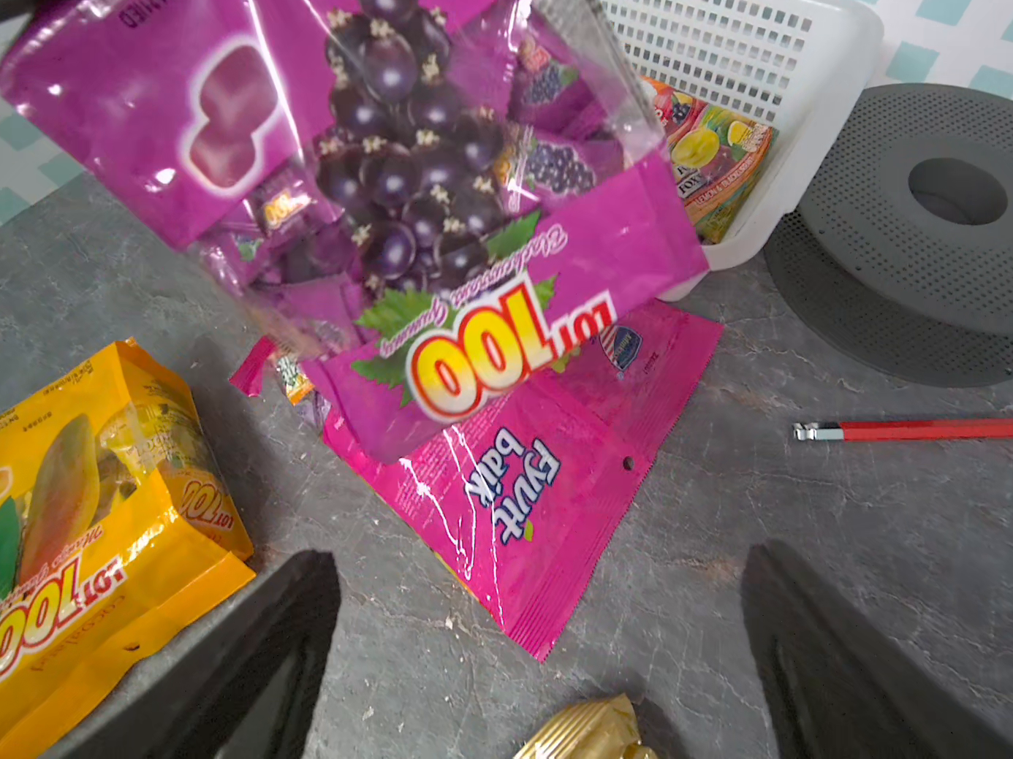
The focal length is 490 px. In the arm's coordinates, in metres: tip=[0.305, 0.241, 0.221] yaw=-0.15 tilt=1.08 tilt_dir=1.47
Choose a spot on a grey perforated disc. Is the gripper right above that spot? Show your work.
Grey perforated disc: at (941, 154)
Going straight down, the gripper lands at: (572, 647)
Gap right in the image ≈ 0.262 m
Gap up in the image ≈ 0.264 m
Image right, in the arm's axes = (cos(yaw), sin(yaw)) = (cos(-0.15), sin(-0.15)) = (0.989, -0.149)
Image up, in the arm's axes = (-sin(yaw), cos(yaw)) = (0.149, 0.989)
Move = gap right * image right + gap up * image up = 0.262 * (0.989, -0.149) + 0.264 * (0.149, 0.989) = (0.298, 0.222) m
New position = tip + move = (0.305, 0.241) + (0.298, 0.222) = (0.603, 0.463) m
Length of the move = sqrt(0.298^2 + 0.222^2) = 0.372 m
Lined up (within 0.02 m)? 0.372 >= 0.02, so no
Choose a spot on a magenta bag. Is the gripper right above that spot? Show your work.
Magenta bag: at (274, 78)
Going straight down, the gripper lands at: (572, 647)
Gap right in the image ≈ -0.071 m
Gap up in the image ≈ 0.111 m
Image right, in the arm's axes = (cos(yaw), sin(yaw)) = (cos(-0.15), sin(-0.15)) = (0.989, -0.149)
Image up, in the arm's axes = (-sin(yaw), cos(yaw)) = (0.149, 0.989)
Move = gap right * image right + gap up * image up = -0.071 * (0.989, -0.149) + 0.111 * (0.149, 0.989) = (-0.054, 0.120) m
New position = tip + move = (0.305, 0.241) + (-0.054, 0.120) = (0.251, 0.361) m
Length of the move = sqrt((-0.054)^2 + 0.120^2) = 0.132 m
Lined up (within 0.02 m)? 0.132 >= 0.02, so no
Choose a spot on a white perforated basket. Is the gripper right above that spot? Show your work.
White perforated basket: at (766, 48)
Going straight down, the gripper lands at: (572, 647)
Gap right in the image ≈ 0.174 m
Gap up in the image ≈ 0.389 m
Image right, in the arm's axes = (cos(yaw), sin(yaw)) = (cos(-0.15), sin(-0.15)) = (0.989, -0.149)
Image up, in the arm's axes = (-sin(yaw), cos(yaw)) = (0.149, 0.989)
Move = gap right * image right + gap up * image up = 0.174 * (0.989, -0.149) + 0.389 * (0.149, 0.989) = (0.230, 0.359) m
New position = tip + move = (0.305, 0.241) + (0.230, 0.359) = (0.535, 0.600) m
Length of the move = sqrt(0.230^2 + 0.359^2) = 0.426 m
Lined up (within 0.02 m)? 0.426 >= 0.02, so no
